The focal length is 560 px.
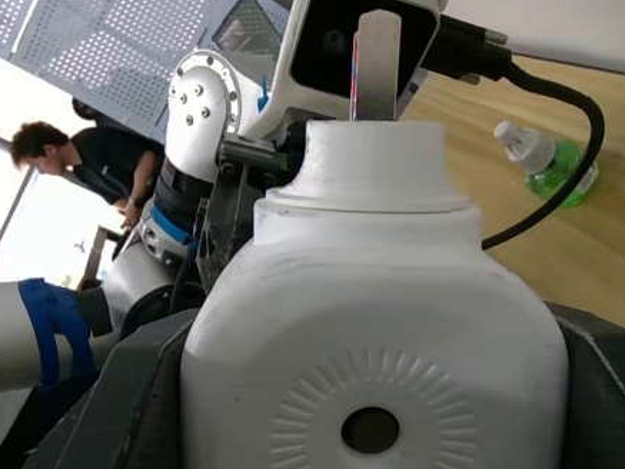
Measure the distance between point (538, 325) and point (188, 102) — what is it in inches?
10.42

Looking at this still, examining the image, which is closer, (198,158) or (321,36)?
(321,36)

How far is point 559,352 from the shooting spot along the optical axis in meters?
0.078

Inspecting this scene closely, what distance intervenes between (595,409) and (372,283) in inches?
1.34

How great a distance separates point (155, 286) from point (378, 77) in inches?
10.82

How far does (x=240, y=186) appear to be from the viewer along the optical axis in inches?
8.07

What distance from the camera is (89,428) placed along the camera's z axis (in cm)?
6.3

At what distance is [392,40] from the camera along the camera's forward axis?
9.4 cm

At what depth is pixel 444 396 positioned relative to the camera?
0.076m

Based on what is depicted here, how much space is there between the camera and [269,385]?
0.247 ft

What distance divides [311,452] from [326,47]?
14.6 cm

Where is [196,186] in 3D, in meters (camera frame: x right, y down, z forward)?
(-0.067, -0.027, 0.325)

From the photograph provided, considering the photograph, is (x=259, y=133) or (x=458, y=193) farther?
(x=259, y=133)

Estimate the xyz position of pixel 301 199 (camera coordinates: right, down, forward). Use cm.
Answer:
(-0.2, -0.5, 8.2)

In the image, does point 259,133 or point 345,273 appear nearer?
point 345,273

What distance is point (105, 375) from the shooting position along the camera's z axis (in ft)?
0.241

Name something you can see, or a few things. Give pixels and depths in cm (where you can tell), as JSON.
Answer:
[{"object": "person", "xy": [72, 150]}, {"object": "heater", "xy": [371, 408], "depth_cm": 7.9}]

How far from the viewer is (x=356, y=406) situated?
77 mm
